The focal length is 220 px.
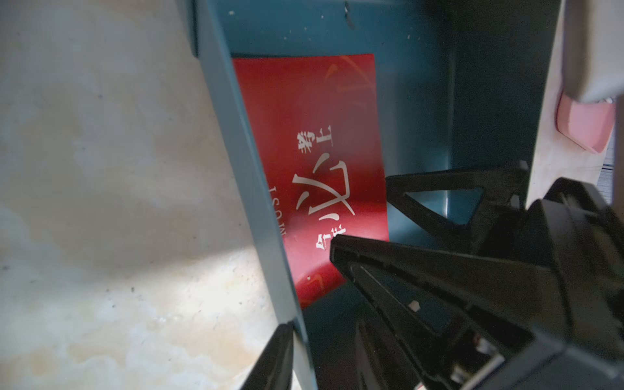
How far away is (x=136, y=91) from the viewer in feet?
0.295

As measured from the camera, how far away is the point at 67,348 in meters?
0.096

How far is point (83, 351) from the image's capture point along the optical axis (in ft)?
0.324

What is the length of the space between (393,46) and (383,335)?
0.588 feet

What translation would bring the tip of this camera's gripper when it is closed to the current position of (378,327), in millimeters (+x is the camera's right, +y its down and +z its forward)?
(44, 34, 66)

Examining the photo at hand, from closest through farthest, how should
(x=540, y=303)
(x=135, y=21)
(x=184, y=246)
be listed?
(x=540, y=303)
(x=135, y=21)
(x=184, y=246)

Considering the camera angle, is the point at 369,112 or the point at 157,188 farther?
the point at 369,112

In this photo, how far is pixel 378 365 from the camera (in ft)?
0.221

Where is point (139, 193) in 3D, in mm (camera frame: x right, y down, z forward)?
(-80, -4, 97)

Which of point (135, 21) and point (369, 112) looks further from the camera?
point (369, 112)

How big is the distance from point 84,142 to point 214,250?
0.220ft

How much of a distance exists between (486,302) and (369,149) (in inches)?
3.72

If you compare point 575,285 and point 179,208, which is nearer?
point 575,285

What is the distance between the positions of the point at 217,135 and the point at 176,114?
1.8cm

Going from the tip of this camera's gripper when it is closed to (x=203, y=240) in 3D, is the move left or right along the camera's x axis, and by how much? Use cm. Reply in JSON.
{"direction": "left", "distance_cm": 6.0}

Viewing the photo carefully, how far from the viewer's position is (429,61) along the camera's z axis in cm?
16.4

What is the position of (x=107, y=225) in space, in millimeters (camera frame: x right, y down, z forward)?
(-91, 8, 94)

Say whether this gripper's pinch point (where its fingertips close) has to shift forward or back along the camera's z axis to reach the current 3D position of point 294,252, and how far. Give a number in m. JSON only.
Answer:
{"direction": "forward", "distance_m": 0.028}

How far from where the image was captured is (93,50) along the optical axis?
8.2 centimetres

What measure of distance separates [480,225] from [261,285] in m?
0.136

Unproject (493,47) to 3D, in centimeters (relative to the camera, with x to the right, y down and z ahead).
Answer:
(12.3, -10.3, 15.2)

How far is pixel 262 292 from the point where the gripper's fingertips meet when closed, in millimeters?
54

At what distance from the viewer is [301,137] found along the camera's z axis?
0.355 feet

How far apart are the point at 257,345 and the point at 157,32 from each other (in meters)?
0.163

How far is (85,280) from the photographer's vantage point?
94mm

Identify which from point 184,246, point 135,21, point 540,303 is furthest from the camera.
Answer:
point 184,246

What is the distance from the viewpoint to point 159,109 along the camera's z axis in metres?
0.094
